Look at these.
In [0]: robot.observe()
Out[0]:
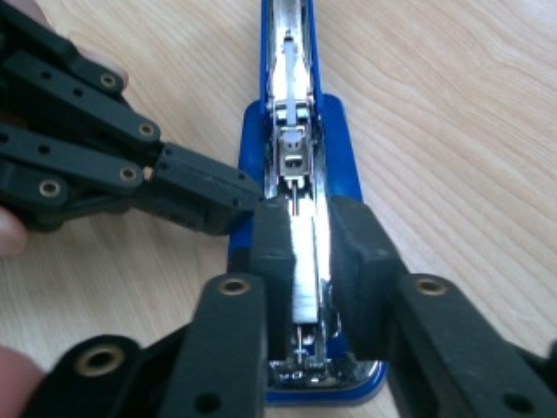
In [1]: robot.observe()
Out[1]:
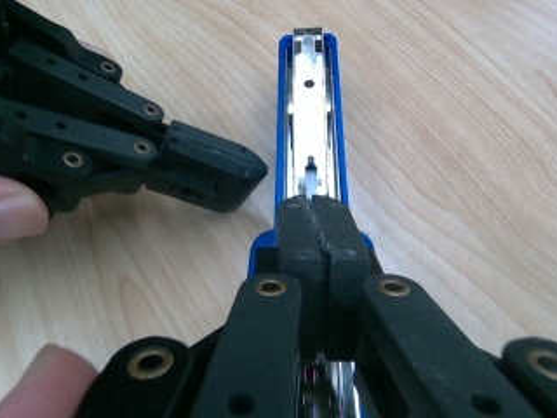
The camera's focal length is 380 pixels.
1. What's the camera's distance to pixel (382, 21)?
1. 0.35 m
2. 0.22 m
2. 0.22 m
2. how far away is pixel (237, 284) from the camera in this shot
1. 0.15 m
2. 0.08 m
1. 0.15 m
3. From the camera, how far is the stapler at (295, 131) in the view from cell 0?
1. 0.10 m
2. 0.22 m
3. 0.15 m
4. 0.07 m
3. 0.15 m
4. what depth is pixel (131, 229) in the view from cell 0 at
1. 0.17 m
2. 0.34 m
1. 0.17 m
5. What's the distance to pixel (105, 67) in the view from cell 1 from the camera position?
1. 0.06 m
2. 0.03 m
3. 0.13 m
3. 0.13 m
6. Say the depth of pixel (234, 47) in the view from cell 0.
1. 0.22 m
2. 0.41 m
1. 0.22 m
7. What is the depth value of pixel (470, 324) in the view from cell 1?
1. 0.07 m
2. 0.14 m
2. 0.14 m
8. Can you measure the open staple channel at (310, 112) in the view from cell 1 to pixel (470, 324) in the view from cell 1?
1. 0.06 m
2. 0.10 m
2. 0.10 m
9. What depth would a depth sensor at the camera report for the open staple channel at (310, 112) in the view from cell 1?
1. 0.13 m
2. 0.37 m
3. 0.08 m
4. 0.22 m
1. 0.13 m
